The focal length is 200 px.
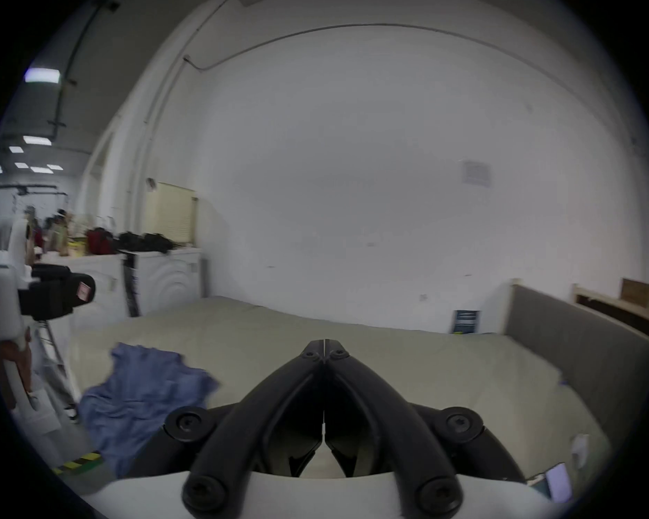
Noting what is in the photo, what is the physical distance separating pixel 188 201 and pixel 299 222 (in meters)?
1.022

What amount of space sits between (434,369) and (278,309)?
3.394 ft

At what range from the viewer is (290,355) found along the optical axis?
2.350ft

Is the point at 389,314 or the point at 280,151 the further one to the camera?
the point at 280,151

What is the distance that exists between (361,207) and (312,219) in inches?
12.26

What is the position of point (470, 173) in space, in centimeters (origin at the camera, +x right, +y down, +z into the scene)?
(91.2, -53.3, 93.3)

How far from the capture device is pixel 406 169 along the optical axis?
1.047 m

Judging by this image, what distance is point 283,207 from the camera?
1268mm

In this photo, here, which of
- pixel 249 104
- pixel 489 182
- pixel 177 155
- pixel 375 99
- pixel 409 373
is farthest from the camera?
pixel 177 155

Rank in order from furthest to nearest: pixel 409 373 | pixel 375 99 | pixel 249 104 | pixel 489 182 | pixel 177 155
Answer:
pixel 177 155 > pixel 249 104 > pixel 375 99 > pixel 489 182 > pixel 409 373

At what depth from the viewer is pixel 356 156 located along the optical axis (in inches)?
44.13

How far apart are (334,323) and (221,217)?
1.183m

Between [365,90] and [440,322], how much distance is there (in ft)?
5.461

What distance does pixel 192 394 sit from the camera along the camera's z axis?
0.395 metres

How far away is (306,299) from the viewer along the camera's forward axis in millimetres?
1260

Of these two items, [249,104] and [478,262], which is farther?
[249,104]

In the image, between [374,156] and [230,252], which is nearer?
[374,156]

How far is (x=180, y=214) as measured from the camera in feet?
4.258

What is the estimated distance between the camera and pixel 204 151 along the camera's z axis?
57.04 inches

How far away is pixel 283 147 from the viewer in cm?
124.5

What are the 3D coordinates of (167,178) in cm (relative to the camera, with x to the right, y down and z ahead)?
(-176.7, -91.8, 163.9)

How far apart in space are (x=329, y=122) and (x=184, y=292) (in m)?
1.589

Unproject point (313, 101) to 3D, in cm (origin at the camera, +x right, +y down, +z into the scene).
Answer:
(-7.8, -118.3, 116.3)
